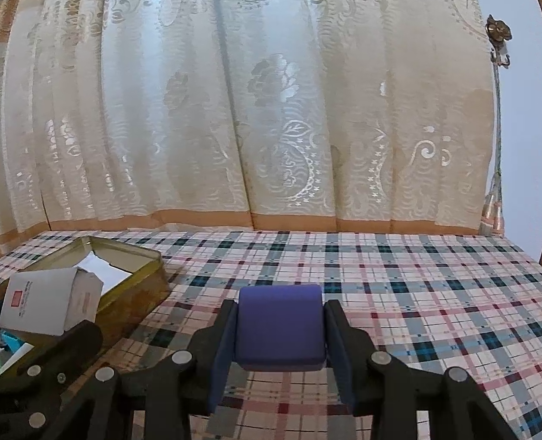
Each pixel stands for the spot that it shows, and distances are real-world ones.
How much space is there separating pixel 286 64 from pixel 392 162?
23.1 cm

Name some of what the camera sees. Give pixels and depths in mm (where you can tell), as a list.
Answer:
- plaid tablecloth (449, 312): 232 mm
- purple block (280, 330): 103 mm
- white box (45, 302)

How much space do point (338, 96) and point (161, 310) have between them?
0.396m

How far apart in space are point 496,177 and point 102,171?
32.89 inches

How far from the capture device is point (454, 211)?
15.88 inches

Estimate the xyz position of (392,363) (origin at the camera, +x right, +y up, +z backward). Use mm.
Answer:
(36, -43, -65)

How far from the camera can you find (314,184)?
17.07 inches

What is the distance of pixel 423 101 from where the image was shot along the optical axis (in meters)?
0.339

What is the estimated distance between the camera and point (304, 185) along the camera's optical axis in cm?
43.9

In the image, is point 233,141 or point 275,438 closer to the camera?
point 275,438

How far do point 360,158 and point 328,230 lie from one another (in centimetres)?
13.7

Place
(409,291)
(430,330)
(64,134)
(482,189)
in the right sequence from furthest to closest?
(64,134) → (482,189) → (409,291) → (430,330)

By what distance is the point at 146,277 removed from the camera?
26.1cm

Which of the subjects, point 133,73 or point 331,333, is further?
point 133,73

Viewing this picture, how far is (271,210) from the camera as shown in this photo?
1.534 feet

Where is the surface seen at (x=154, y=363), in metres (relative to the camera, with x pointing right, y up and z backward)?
(-0.105, -0.125, -0.194)

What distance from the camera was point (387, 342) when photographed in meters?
0.208

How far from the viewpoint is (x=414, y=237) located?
0.422m
